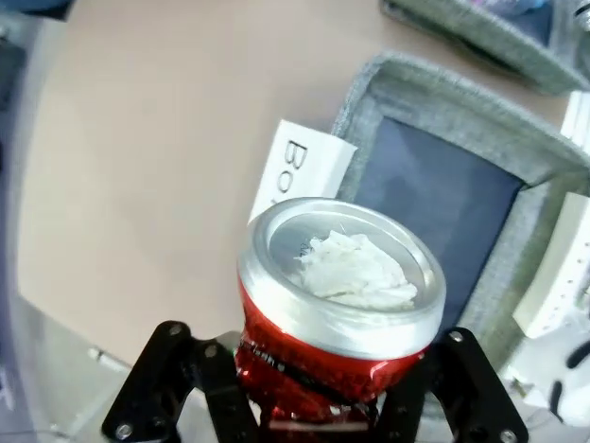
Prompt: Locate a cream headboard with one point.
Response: I don't see a cream headboard.

Prompt: Any red can in view? Yes or no?
Response: Yes.

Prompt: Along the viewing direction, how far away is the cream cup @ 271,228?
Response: I can't spot any cream cup.

